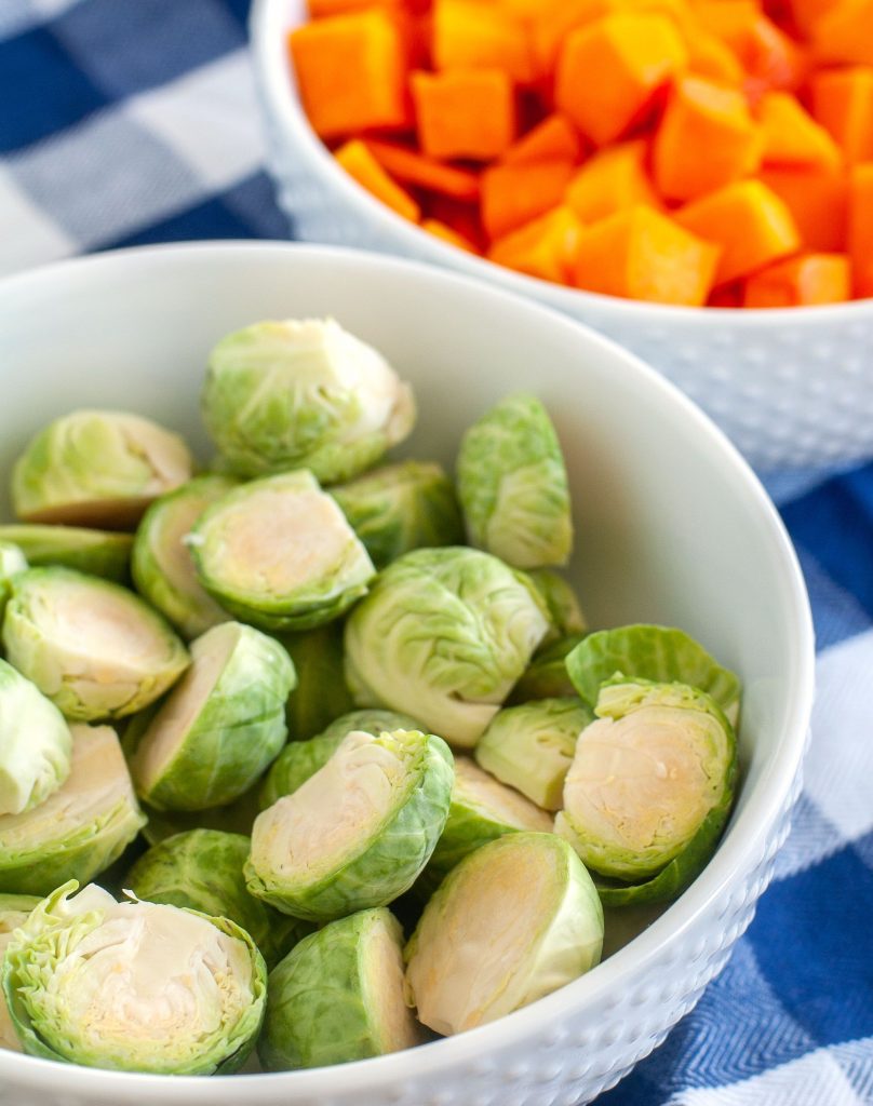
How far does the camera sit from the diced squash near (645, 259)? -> ~39.6cm
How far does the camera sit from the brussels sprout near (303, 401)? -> ~35.1cm
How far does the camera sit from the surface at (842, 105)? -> ~43.2cm
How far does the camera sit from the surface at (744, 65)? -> ~44.7cm
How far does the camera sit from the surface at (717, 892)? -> ~28.6cm
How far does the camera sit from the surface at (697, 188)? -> ~41.9cm
